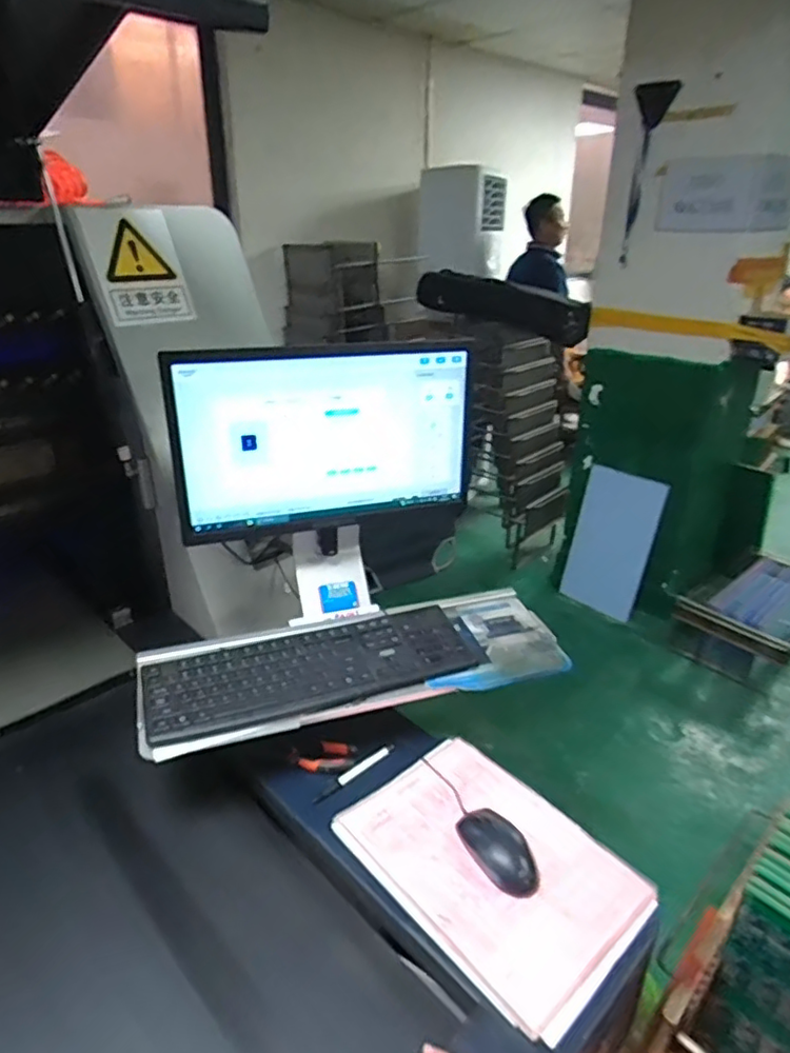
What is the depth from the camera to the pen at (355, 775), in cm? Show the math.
Edge pixels: (315, 799), (393, 745)
True span across the view ≈ 13.1 cm
Span in pixels = sqrt((393 - 315)^2 + (799 - 745)^2) = 95 px
Focal length ≈ 640 px
Depth = focal length * true span / span in pixels = 640 * 13.1 / 95 = 88.3 cm
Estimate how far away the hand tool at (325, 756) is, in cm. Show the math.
Edge pixels: (288, 757), (356, 757)
True span across the view ≈ 9.4 cm
Span in pixels = 356 - 288 = 68 px
Depth = focal length * true span / span in pixels = 640 * 9.4 / 68 = 88.5 cm
